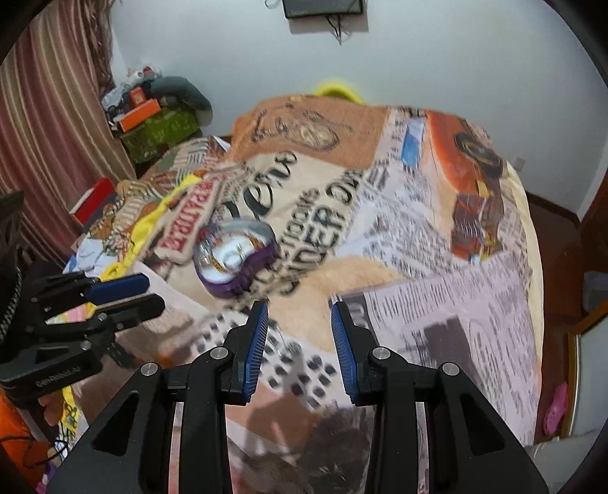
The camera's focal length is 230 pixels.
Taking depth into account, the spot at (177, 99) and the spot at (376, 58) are 1.263 metres apart.
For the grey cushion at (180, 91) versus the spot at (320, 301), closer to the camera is the spot at (320, 301).
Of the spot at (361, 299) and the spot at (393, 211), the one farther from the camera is the spot at (393, 211).
